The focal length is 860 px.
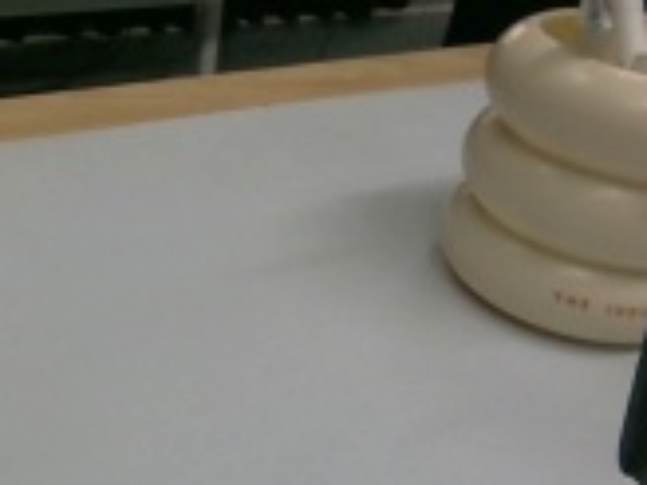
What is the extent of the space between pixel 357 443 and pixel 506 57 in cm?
14.7

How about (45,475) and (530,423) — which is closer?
(45,475)

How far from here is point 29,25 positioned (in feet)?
7.033

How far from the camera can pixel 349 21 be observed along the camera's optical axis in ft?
9.161

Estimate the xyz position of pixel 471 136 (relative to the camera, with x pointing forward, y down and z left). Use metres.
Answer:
(0.348, -0.040, -0.053)

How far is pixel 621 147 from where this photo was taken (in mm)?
299

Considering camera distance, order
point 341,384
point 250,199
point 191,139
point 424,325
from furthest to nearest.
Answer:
point 191,139 → point 250,199 → point 424,325 → point 341,384

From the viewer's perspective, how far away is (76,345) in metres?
0.286

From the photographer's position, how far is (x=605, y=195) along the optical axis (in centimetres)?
31.0

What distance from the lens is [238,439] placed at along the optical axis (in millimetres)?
263

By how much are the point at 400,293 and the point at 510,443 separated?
3.21 inches

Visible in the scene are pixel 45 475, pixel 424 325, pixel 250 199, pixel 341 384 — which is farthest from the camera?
pixel 250 199

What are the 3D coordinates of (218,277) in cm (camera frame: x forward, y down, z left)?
(33.6, 1.4, 4.2)

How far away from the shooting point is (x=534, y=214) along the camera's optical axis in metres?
0.321

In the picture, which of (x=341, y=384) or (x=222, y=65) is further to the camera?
(x=222, y=65)

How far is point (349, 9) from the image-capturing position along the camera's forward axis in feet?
9.074

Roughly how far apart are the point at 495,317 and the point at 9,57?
204.5 cm

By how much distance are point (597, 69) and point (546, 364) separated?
10.3 cm

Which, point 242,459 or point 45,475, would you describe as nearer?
point 45,475

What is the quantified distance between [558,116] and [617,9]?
0.063 meters

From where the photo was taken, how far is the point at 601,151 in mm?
302

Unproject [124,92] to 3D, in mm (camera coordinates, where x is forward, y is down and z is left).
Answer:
(533, -95, 126)

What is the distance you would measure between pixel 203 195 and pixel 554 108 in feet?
0.512
